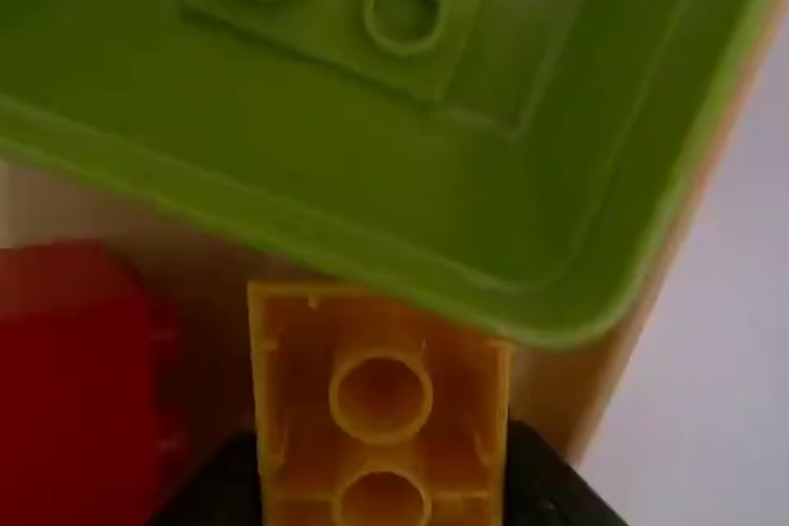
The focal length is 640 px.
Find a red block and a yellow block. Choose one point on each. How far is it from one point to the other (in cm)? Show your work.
Red block: pixel (56, 421), depth ≈ 7.7 cm
Yellow block: pixel (382, 449), depth ≈ 8.3 cm
Offset in the image plane ≈ 4.0 cm
Depth offset = 8.3 − 7.7 = 0.6 cm
Total distance = √(offset in the image plane² + depth offset²) = √(4.0² + 0.6²) = 4.0 cm
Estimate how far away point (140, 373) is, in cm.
7.8
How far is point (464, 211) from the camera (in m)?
0.064
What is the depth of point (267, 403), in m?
0.081
